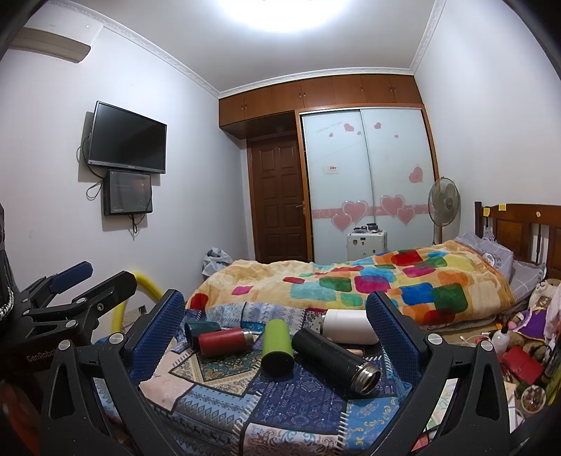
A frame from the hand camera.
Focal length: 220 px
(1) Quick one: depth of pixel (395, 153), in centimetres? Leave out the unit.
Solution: 195.6
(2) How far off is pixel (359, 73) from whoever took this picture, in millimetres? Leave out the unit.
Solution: 1908
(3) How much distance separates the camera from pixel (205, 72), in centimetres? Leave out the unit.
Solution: 187.9
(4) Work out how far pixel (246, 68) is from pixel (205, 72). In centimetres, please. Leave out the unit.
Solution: 47.0
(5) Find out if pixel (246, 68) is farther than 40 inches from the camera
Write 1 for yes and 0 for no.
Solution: 1
